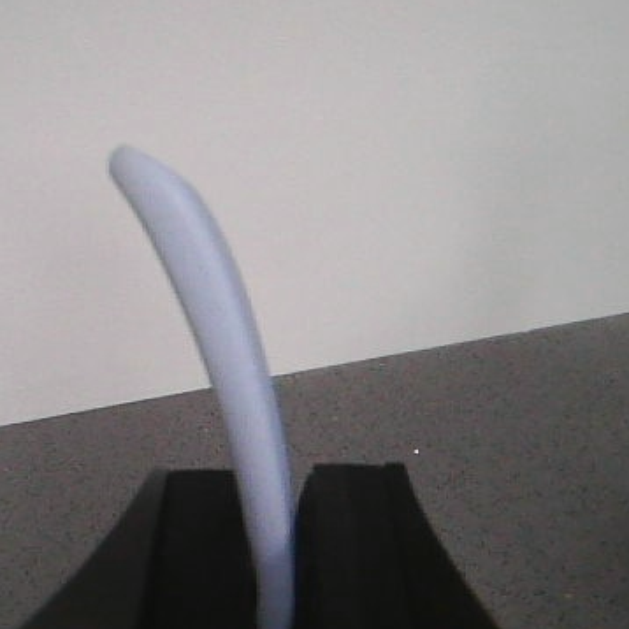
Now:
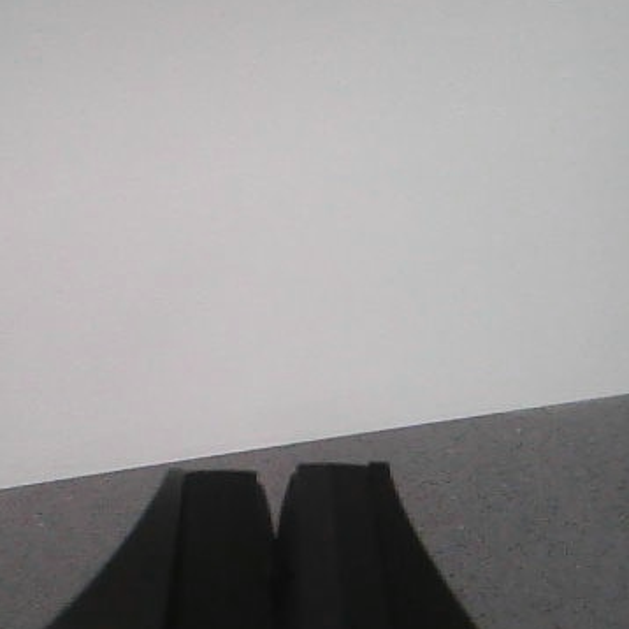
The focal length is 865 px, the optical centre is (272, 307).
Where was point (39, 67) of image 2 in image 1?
out of view
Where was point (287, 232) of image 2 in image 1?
[19, 213]
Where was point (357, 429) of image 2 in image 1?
[101, 405]
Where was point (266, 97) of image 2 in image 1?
out of view
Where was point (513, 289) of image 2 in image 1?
[260, 269]
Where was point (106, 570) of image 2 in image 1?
on the gripper
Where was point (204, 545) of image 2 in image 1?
on the gripper
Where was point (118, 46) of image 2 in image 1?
out of view
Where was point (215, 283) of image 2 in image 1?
out of view
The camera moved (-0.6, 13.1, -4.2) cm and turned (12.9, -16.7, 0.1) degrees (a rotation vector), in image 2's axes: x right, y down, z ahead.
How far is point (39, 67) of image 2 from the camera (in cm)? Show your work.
In image 1: out of view, so can't triangulate
Depth by eye ≈ 64.1 cm
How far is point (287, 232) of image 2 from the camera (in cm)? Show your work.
In image 1: (19, 213)
Lens distortion: small
Corrected for the turn = (19, 213) rotated by (-12.9, 16.7, -0.1) degrees = (279, 410)
Shift in y = 410 - 232 = 178 px
Pixels from centre = 410 - 307 = 103 px
Depth = (focal length * move down - pixels from centre * move ahead) / shift = (865 * 13.1 - 103 * (-4.2)) / 178 = (11331.5 - (-432.6)) / 178 = 11764.1 / 178 = 66.1 cm
